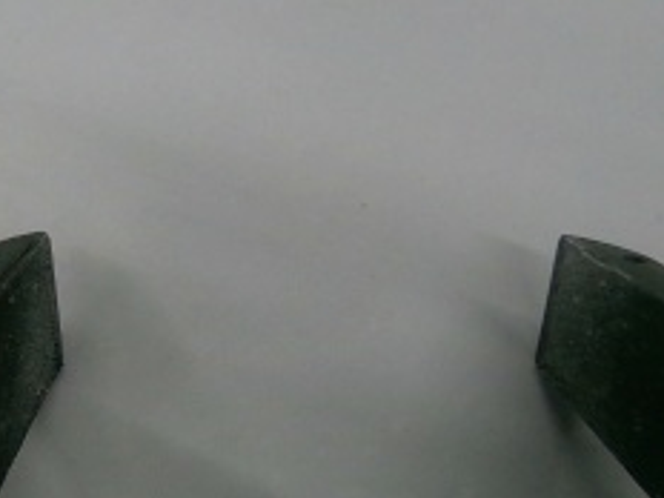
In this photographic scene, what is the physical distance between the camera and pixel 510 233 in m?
0.118

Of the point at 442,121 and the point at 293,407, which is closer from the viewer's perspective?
the point at 293,407

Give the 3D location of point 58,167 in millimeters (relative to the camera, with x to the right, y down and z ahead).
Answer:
(-52, -16, 112)

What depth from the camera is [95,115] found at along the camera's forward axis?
11.8 cm

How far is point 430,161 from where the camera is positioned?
0.405 feet

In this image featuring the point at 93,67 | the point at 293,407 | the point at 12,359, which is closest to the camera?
the point at 12,359

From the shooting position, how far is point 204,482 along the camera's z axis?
0.092 metres

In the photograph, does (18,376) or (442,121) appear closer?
(18,376)

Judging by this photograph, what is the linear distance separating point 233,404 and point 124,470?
19 mm

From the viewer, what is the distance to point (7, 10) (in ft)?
0.419

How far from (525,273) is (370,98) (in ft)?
0.149

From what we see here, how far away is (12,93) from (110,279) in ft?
0.156

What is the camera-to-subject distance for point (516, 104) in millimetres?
132

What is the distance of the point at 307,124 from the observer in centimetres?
12.4

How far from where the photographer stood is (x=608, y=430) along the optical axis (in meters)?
0.082

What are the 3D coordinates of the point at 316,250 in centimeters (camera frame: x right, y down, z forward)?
(-0.3, 0.0, 11.2)

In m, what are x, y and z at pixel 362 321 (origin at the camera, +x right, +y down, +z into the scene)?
(0.005, 0.012, 0.107)

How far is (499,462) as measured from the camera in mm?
100

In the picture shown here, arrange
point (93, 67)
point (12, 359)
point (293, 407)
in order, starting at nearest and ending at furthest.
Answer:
point (12, 359) < point (293, 407) < point (93, 67)

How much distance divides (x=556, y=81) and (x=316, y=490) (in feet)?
0.315

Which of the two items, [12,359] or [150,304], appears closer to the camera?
[12,359]

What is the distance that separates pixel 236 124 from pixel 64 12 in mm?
48

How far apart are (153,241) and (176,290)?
0.010 m
